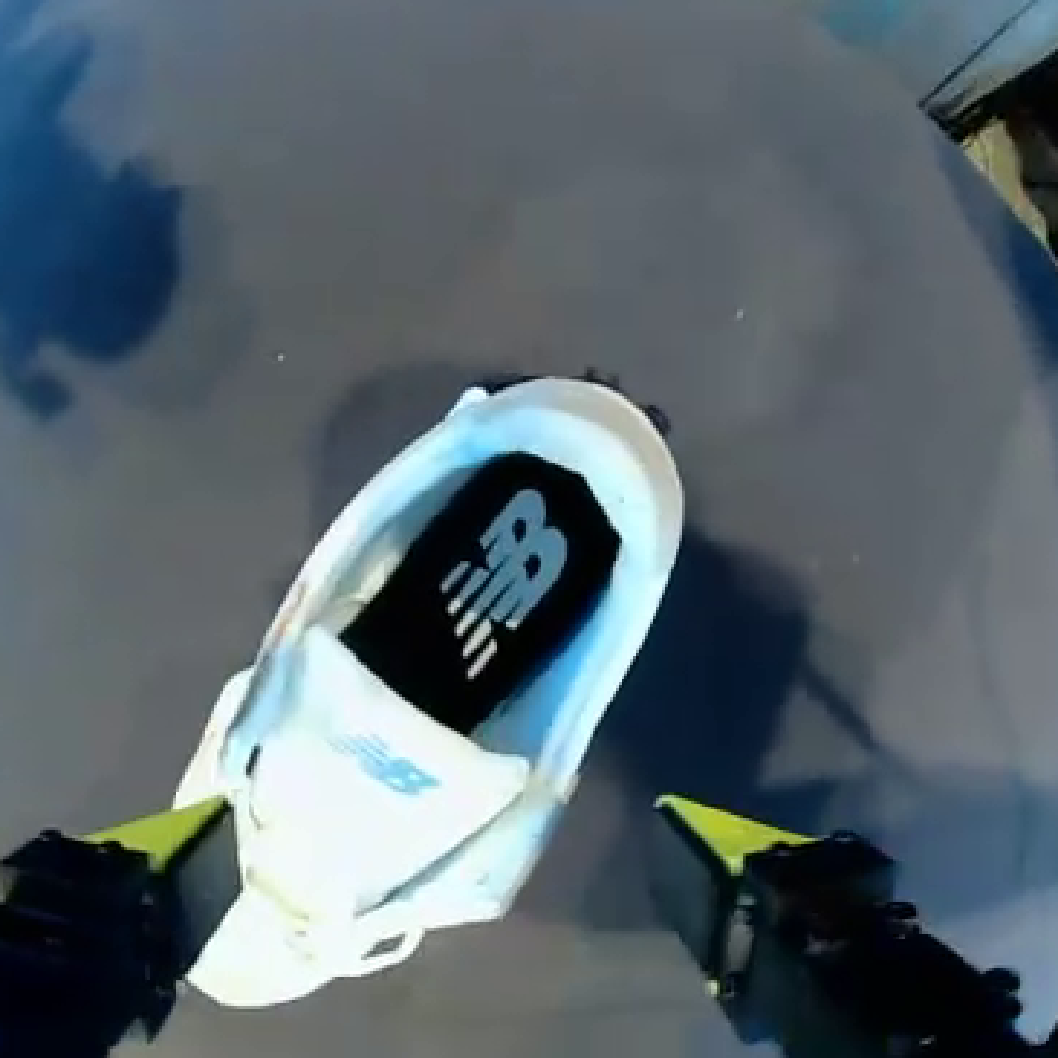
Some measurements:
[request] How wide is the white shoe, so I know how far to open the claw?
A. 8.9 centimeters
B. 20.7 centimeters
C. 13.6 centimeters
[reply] A
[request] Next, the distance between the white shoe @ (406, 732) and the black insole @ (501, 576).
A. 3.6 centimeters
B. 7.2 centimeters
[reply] B
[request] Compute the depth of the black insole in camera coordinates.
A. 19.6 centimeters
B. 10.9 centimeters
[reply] A
